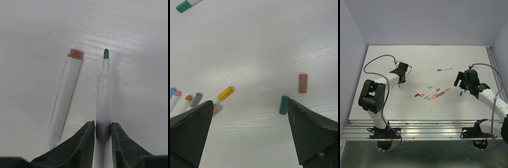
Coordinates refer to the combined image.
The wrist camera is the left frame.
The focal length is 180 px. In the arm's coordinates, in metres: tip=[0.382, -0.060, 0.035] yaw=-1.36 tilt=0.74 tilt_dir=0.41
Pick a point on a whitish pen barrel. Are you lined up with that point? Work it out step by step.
Whitish pen barrel: at (104, 97)
Going straight down, the gripper lands at: (102, 125)
Error right in the image ≈ 0.002 m
Error up in the image ≈ 0.023 m
Image right, in the arm's axes = (cos(yaw), sin(yaw)) = (cos(-1.36), sin(-1.36)) = (0.209, -0.978)
Image up, in the arm's axes = (-sin(yaw), cos(yaw)) = (0.978, 0.209)
Move = error right × image right + error up × image up = 0.002 × (0.209, -0.978) + 0.023 × (0.978, 0.209) = (0.023, 0.003) m
Target = tip + move = (0.382, -0.060) + (0.023, 0.003) = (0.405, -0.057) m
Length of the move = √(0.023² + 0.003²) = 0.023 m
Lined up (within 0.02 m)? 0.023 ≥ 0.02, so no
